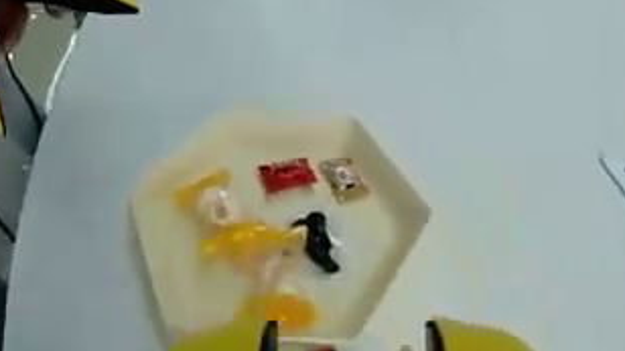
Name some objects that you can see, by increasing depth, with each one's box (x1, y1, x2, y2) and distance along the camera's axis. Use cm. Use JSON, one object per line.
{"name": "black wrapped candy", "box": [292, 211, 341, 274], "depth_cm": 29.4}
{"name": "hexagonal beige tray", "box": [130, 112, 430, 341], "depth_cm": 31.6}
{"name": "red candy bar", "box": [258, 158, 317, 197], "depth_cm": 33.3}
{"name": "brown wrapped candy", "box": [319, 158, 369, 203], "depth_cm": 34.4}

